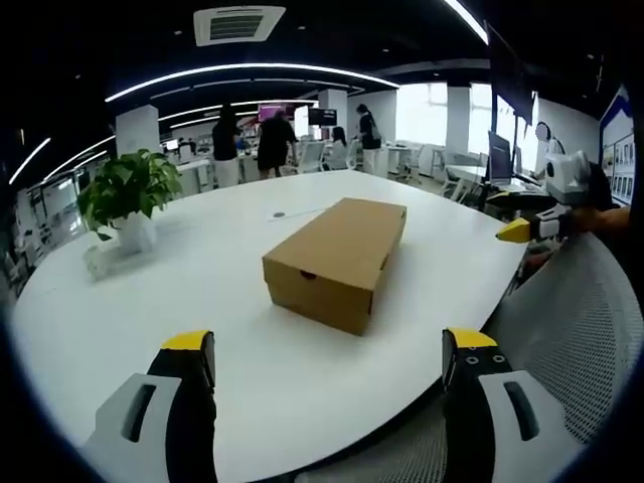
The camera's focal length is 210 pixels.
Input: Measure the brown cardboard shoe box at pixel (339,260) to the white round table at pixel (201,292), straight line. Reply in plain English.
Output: My estimate is 26.9 centimetres.
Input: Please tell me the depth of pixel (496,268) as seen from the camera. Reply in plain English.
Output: I'd estimate 38.5 centimetres.
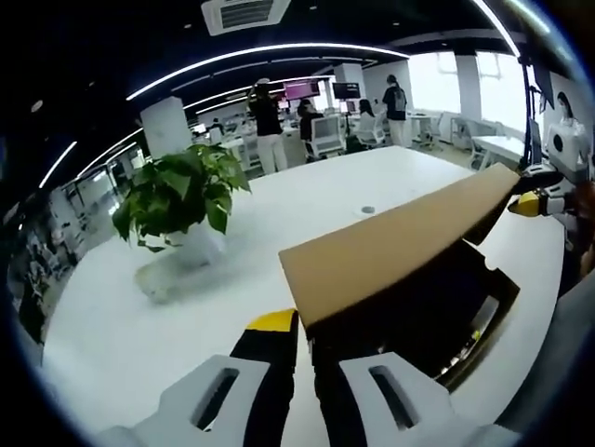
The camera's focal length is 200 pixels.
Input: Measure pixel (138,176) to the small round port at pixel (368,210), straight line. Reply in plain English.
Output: My estimate is 60.2 centimetres.
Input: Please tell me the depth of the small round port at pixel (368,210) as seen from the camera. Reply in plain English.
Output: I'd estimate 55.6 centimetres.
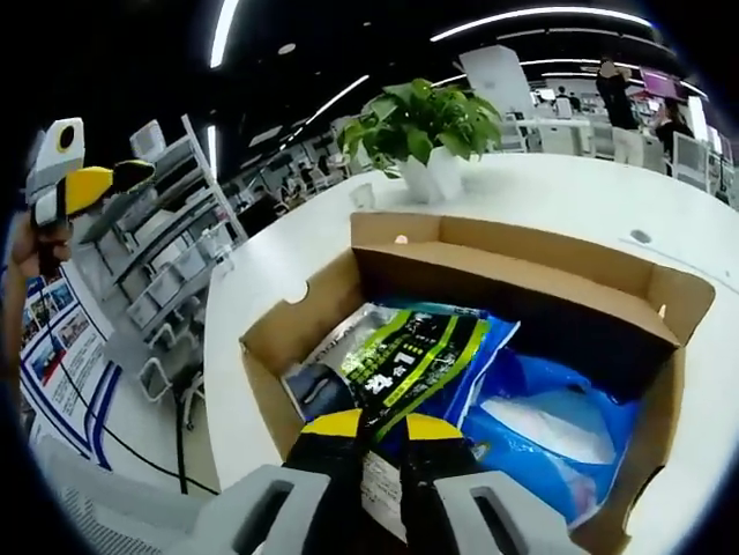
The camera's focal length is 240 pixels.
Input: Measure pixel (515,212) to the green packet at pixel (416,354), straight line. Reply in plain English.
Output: My estimate is 36.9 centimetres.
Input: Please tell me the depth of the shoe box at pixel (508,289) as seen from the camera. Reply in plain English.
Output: I'd estimate 13.0 centimetres.
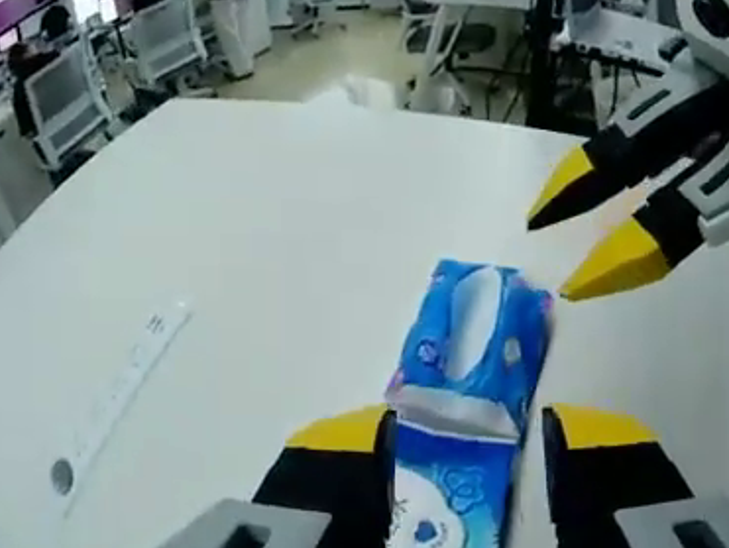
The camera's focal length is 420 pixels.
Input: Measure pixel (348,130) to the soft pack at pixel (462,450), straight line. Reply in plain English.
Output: My estimate is 51.6 centimetres.
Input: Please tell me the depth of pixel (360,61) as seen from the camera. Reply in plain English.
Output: I'd estimate 310.9 centimetres.
